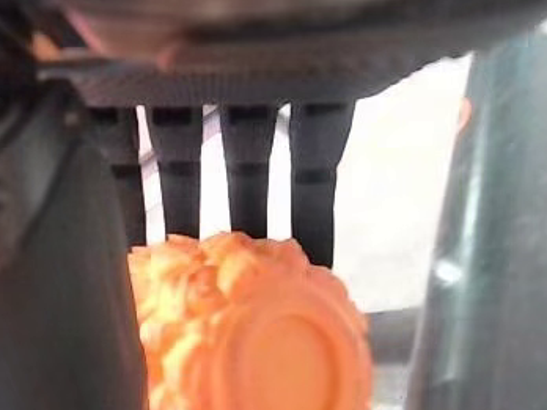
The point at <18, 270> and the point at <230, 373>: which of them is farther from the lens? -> It would be the point at <230, 373>.
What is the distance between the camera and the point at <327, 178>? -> About 0.128 m from the camera.
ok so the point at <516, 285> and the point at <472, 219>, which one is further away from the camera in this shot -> Farther: the point at <472, 219>
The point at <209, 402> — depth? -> It's roughly 0.094 m from the lens.
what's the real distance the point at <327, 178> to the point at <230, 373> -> 0.057 m
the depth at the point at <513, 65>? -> The camera is 0.284 m from the point at <513, 65>.
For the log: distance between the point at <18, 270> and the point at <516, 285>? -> Best guess: 0.185 m.
